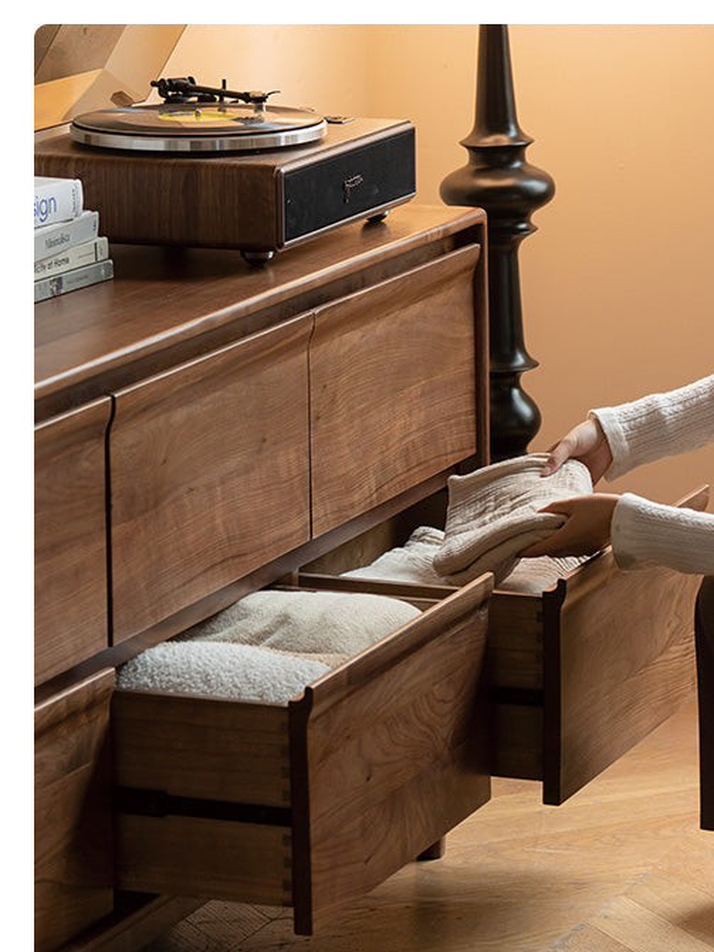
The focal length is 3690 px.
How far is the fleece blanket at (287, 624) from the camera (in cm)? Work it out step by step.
Edge pixels: (181, 638), (420, 610)
Actual size ≈ 26.5 cm
Size in pixels = sqrt((420 - 181)^2 + (638 - 610)^2) = 241 px
Depth = focal length * actual size / size in pixels = 3690 * 26.5 / 241 = 405.7 cm
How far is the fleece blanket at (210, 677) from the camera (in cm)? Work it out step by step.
Edge pixels: (126, 662), (316, 680)
Actual size ≈ 20.1 cm
Size in pixels = sqrt((316 - 126)^2 + (680 - 662)^2) = 191 px
Depth = focal length * actual size / size in pixels = 3690 * 20.1 / 191 = 388.3 cm
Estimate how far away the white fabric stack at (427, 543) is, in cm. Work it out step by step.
Edge pixels: (344, 576), (580, 561)
Actual size ≈ 28.0 cm
Size in pixels = sqrt((580 - 344)^2 + (576 - 561)^2) = 236 px
Depth = focal length * actual size / size in pixels = 3690 * 28.0 / 236 = 437.8 cm
